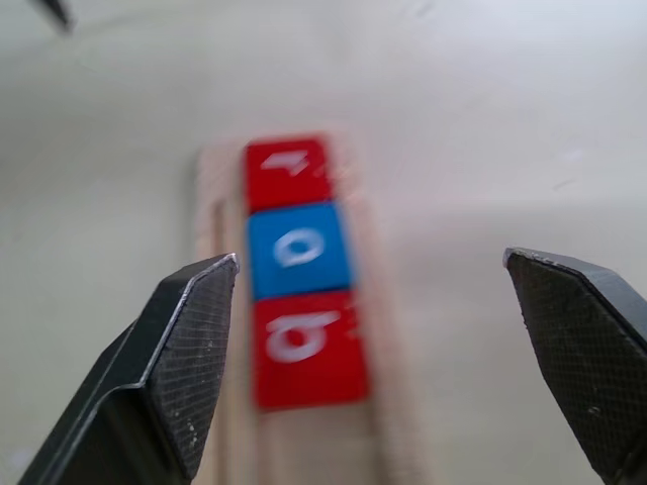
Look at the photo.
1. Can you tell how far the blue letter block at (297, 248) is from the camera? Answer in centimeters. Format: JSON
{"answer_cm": 13.3}
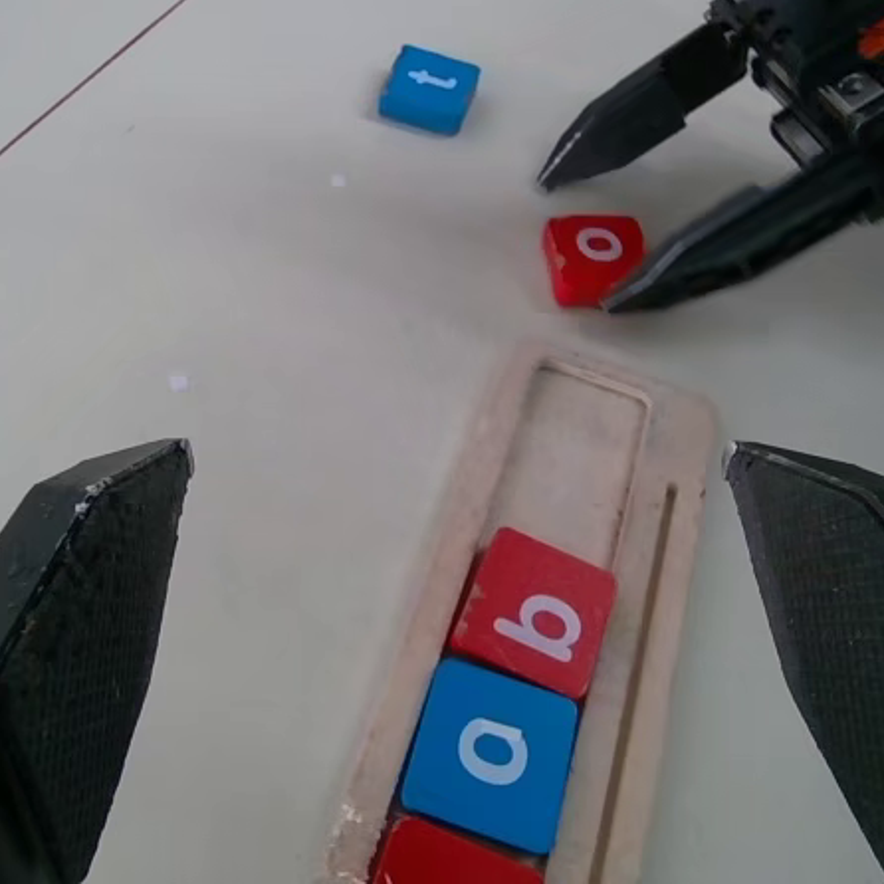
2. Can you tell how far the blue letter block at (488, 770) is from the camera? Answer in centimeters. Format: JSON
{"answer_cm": 15.3}
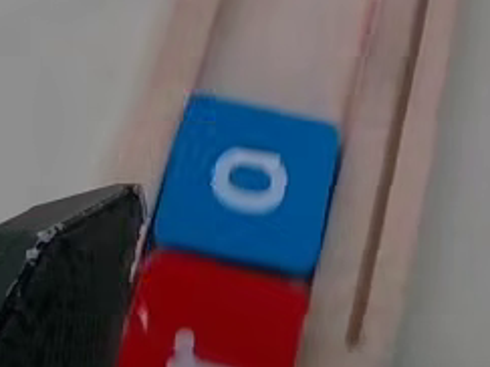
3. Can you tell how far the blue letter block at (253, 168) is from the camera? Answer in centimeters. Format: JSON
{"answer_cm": 15.1}
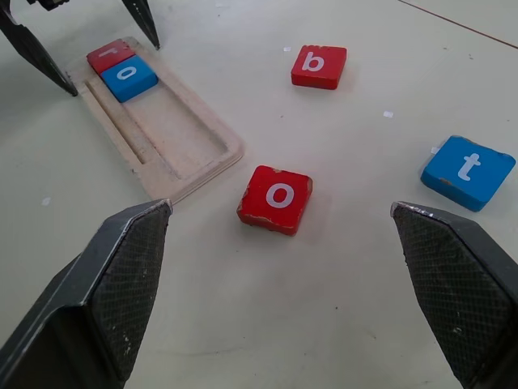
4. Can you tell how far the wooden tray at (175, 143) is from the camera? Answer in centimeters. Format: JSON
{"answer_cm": 20.2}
